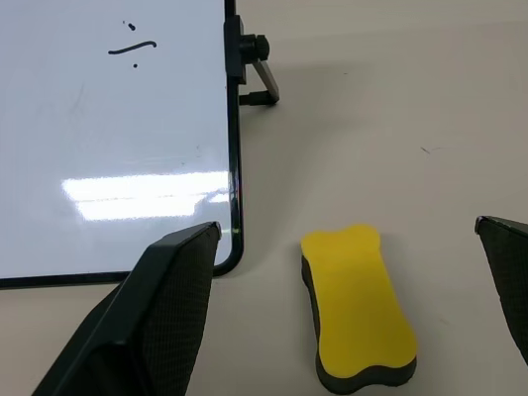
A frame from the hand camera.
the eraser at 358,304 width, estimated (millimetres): 34
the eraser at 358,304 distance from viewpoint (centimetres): 15
